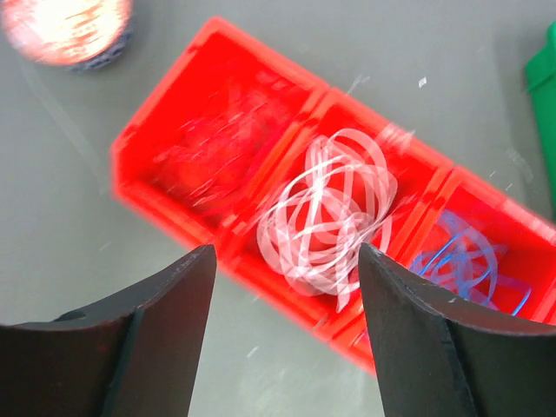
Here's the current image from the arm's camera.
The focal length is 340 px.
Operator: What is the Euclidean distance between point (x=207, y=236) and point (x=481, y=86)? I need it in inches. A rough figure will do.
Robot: 13
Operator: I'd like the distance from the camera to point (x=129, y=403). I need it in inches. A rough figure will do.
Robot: 3
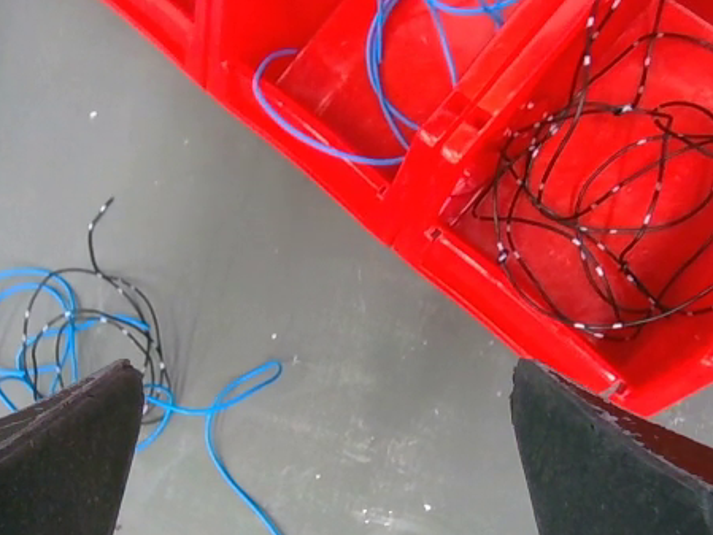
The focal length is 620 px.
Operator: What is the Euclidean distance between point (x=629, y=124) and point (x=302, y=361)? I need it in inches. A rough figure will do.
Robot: 7
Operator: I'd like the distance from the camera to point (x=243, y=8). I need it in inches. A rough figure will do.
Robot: 11
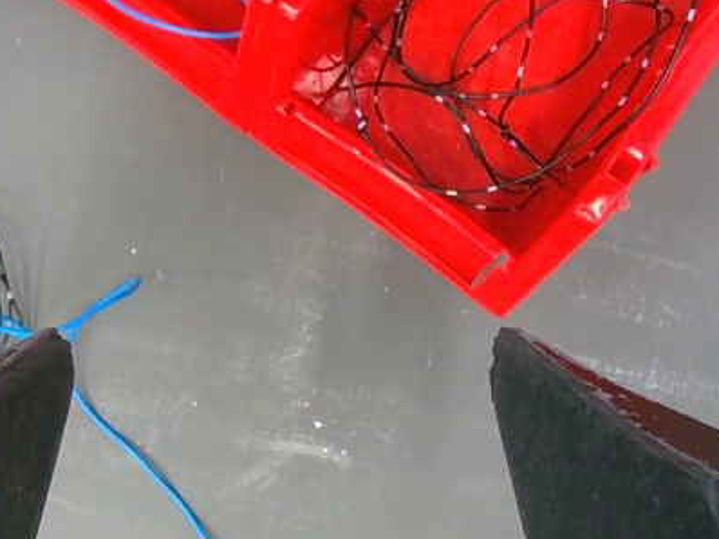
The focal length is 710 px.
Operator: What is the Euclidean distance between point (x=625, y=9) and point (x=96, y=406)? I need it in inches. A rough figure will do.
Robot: 11
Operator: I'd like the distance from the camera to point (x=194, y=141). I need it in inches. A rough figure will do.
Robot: 12
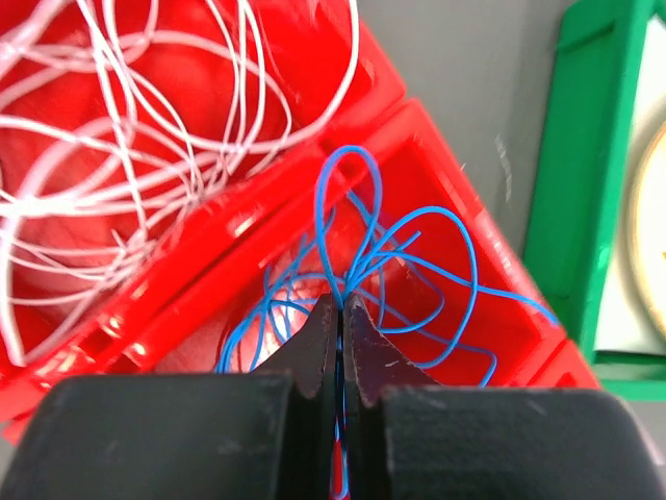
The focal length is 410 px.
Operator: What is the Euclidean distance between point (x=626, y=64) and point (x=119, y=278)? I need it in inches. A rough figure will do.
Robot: 10
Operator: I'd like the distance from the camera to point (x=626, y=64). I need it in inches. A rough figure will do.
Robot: 8
